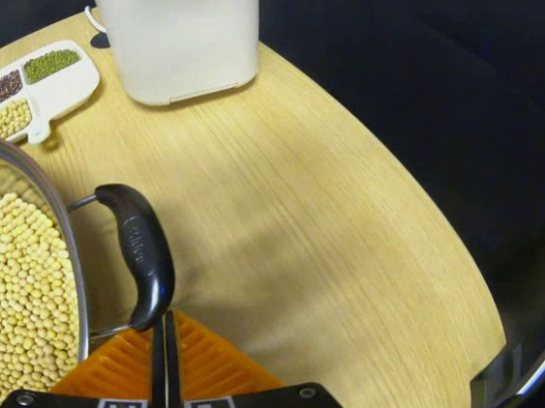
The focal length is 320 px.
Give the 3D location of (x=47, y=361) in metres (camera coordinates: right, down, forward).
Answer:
(-0.119, 0.113, 0.125)

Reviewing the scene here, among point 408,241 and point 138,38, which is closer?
point 138,38

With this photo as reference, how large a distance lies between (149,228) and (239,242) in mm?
83

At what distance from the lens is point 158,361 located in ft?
0.304

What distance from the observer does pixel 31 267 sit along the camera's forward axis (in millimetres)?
150

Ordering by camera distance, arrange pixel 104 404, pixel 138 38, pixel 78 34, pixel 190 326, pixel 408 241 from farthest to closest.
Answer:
pixel 78 34, pixel 408 241, pixel 138 38, pixel 190 326, pixel 104 404

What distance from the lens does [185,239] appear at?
18.7cm

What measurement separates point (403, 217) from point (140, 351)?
19.3cm

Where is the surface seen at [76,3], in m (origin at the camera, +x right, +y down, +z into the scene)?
(-0.291, -0.392, 0.339)

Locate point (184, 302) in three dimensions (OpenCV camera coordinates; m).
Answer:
(-0.048, 0.066, 0.169)

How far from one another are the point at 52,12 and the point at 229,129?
438mm

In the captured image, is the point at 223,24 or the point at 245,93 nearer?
the point at 223,24

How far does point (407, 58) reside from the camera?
0.498 meters

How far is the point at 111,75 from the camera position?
0.254 m

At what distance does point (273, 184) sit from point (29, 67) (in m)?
0.315

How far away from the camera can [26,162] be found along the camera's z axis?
132 mm

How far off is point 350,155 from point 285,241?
0.311ft

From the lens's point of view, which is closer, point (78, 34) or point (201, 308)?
point (201, 308)

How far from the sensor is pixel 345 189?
220 mm

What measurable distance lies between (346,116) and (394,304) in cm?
17.0

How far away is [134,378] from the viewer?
3.16 inches

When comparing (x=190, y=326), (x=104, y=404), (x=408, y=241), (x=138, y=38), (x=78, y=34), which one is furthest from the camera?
(x=78, y=34)

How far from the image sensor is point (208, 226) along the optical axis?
193 mm
